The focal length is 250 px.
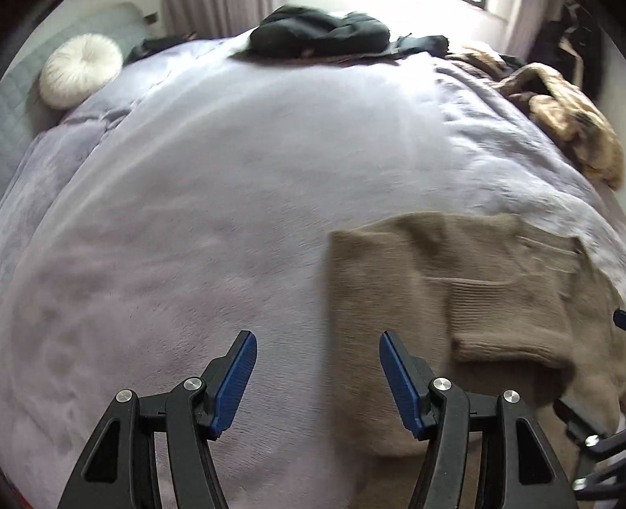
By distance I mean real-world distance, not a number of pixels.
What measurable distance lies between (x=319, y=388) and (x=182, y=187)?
20.2 centimetres

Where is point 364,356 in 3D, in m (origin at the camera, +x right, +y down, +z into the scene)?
(0.033, 0.064, 0.147)

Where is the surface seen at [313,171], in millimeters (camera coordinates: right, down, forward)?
(0, -76, 222)

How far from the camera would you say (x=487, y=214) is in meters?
0.214

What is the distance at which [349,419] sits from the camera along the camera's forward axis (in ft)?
0.414

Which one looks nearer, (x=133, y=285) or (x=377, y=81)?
(x=133, y=285)

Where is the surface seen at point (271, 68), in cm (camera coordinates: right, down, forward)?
(-7.8, -34.5, 36.5)

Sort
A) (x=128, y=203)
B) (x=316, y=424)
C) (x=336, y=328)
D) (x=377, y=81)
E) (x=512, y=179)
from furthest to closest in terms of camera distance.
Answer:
1. (x=377, y=81)
2. (x=512, y=179)
3. (x=128, y=203)
4. (x=336, y=328)
5. (x=316, y=424)

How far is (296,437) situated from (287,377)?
0.128ft

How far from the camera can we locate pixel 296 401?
0.434 feet

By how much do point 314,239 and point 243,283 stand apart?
6.2 cm

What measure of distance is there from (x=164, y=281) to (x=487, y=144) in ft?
1.470

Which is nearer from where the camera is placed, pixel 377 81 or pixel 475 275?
pixel 475 275

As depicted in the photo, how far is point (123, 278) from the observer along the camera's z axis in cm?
16.0

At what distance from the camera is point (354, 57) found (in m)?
0.391

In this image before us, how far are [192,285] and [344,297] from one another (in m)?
0.108

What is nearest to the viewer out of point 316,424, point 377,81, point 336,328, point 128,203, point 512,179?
point 316,424

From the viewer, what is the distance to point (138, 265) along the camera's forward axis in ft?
0.544

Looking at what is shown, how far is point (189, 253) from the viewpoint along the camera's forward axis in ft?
0.570

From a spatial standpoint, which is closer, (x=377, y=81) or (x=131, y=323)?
(x=131, y=323)

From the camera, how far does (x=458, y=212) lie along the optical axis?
0.699 ft

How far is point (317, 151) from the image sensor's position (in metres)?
0.236

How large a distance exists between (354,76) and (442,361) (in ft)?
1.434
